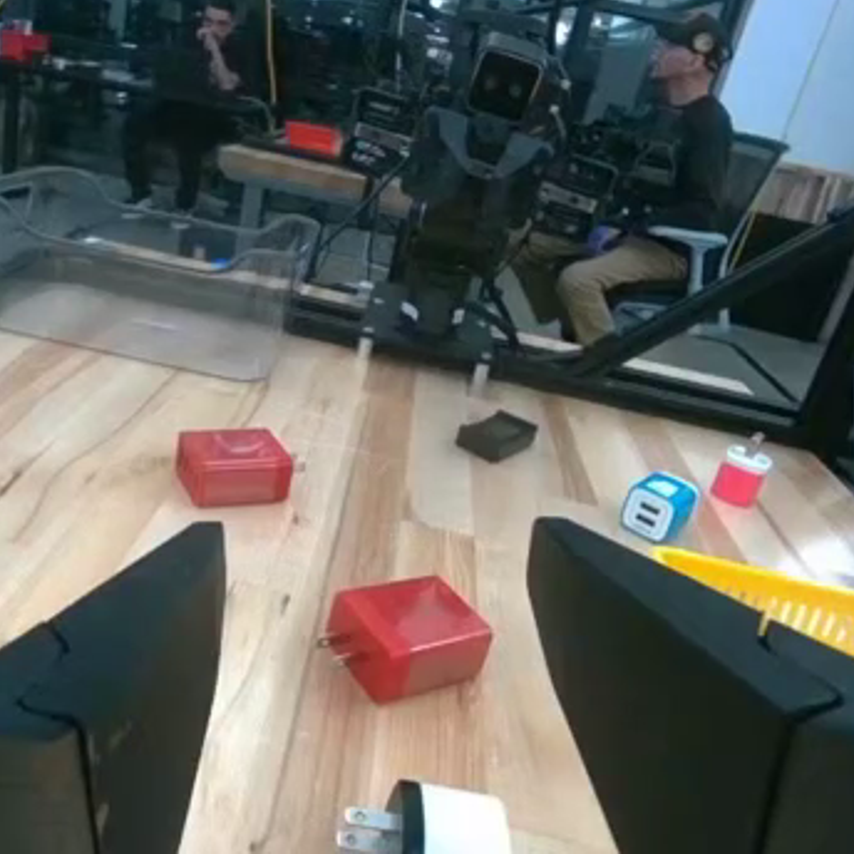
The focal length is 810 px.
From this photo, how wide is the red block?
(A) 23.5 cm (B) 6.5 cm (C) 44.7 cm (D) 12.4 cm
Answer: B
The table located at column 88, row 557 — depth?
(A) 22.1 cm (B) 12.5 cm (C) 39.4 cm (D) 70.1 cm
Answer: C
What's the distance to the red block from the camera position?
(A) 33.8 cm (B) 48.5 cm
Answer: A
